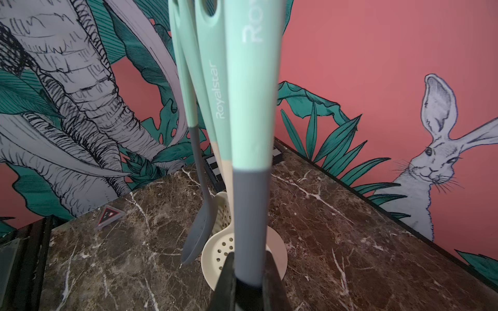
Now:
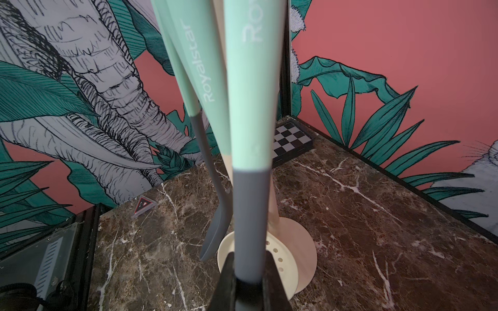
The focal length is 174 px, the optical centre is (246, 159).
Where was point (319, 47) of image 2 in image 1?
[290, 73]
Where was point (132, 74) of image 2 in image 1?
[108, 78]
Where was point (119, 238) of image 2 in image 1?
[78, 253]
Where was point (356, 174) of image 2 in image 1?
[318, 184]
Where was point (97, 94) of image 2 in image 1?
[64, 94]
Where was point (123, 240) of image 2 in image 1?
[83, 255]
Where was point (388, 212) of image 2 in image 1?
[343, 216]
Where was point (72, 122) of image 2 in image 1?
[29, 122]
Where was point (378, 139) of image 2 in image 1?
[335, 154]
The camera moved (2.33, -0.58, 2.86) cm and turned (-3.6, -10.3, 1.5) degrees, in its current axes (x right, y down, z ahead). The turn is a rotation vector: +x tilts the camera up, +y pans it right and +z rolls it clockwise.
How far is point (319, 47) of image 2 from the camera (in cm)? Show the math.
In image 1: (290, 73)
Lens distortion: small, but non-square pixels can throw off triangulation
Depth by eye: about 47.6 cm
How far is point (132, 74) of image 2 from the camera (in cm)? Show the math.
In image 1: (108, 78)
Lens distortion: small
Without the rotation = (108, 78) rotated by (3.6, 10.3, -1.5) degrees = (148, 78)
Disparity in x = 148 - 132 = 16 px
Pixels from centre = 148 - 246 = -98 px
Depth = (focal length * move right - pixels from centre * move ahead) / disparity = (174 * 2.33 - (-98) * 2.86) / 16 = (405.42 - (-280.28)) / 16 = 685.7 / 16 = 42.9 cm
